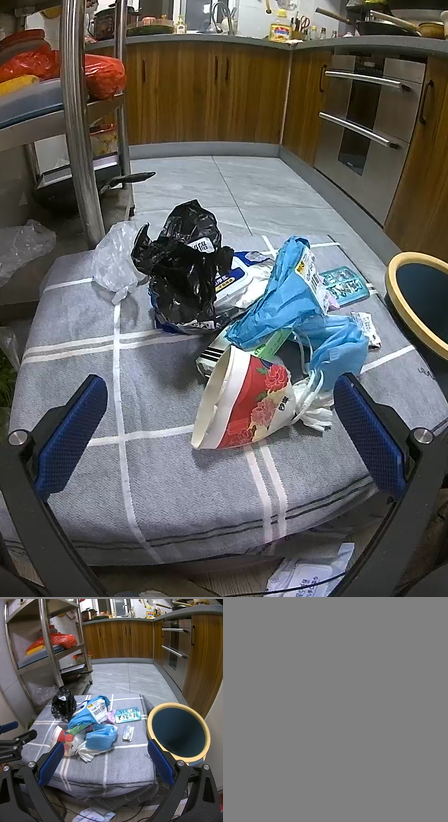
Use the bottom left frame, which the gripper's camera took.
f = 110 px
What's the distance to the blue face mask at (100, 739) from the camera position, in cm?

Relative to the camera, the blue face mask at (100, 739) sits at a depth of 27.4 cm.

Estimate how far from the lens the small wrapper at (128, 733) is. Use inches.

The camera is separated from the small wrapper at (128, 733) by 12.8 in.

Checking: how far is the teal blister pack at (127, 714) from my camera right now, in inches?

The z-distance from the camera to the teal blister pack at (127, 714) is 15.6 in.

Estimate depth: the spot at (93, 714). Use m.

The camera sees the spot at (93, 714) at a depth of 0.307 m.

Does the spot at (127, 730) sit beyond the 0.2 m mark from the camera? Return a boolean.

True

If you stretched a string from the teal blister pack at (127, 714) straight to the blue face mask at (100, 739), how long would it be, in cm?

The estimated distance from the blue face mask at (100, 739) to the teal blister pack at (127, 714) is 16.2 cm.

